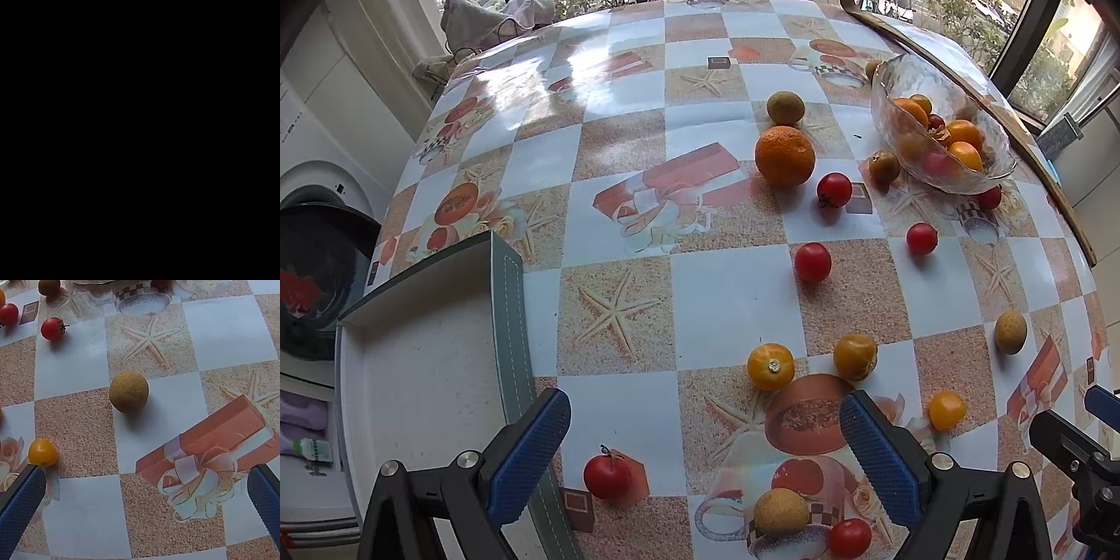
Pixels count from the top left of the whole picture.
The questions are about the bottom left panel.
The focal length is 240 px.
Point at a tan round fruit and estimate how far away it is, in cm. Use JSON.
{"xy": [128, 392], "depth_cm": 14.9}
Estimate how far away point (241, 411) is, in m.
0.159
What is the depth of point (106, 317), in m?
0.193
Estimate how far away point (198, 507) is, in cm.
14.6
